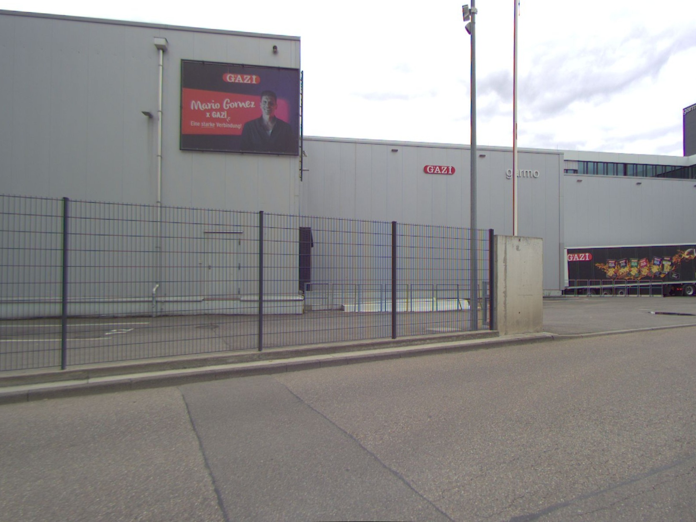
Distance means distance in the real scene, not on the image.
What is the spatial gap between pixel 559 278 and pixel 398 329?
23225mm

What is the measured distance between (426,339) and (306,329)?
9.78 feet

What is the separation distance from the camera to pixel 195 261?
48.7 ft

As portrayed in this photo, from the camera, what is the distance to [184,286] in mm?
14789

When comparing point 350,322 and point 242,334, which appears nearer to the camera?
point 242,334

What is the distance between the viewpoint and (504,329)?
30.1 ft

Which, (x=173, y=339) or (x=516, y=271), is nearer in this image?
(x=173, y=339)

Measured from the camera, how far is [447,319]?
11.8 metres

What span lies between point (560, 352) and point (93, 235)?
1422cm

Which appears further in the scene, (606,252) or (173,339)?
(606,252)

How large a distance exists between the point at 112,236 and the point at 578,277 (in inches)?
1148

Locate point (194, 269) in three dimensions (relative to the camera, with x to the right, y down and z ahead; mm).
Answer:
(-5214, 294, 14833)

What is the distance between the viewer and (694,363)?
635 centimetres

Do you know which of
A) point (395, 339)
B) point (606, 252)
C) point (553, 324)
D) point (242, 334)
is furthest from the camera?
point (606, 252)

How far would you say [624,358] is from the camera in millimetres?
6886

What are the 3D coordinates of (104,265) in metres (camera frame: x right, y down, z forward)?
(-8.02, 0.14, 14.51)

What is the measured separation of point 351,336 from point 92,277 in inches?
410

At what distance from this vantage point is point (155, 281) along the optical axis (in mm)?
14687

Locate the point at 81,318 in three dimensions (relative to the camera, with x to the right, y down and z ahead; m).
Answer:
(-8.08, 1.68, 13.42)

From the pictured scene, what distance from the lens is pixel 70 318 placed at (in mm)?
13184

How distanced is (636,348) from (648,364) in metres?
1.53

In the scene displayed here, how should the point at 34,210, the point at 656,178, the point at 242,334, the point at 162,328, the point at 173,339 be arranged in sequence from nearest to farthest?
the point at 173,339 < the point at 242,334 < the point at 162,328 < the point at 34,210 < the point at 656,178

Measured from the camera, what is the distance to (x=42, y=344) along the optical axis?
848cm
